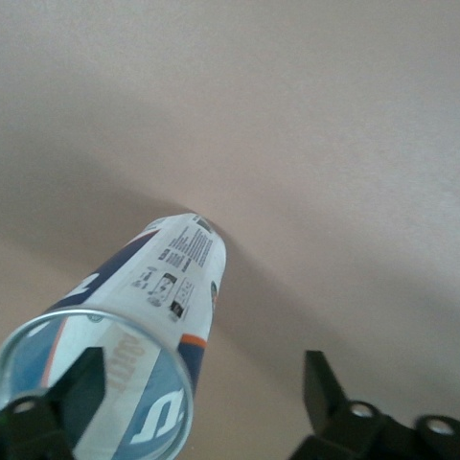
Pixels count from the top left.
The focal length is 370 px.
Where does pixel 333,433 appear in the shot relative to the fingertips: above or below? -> below
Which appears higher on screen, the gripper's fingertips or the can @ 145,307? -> the can @ 145,307
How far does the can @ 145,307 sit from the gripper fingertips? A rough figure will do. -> 4cm
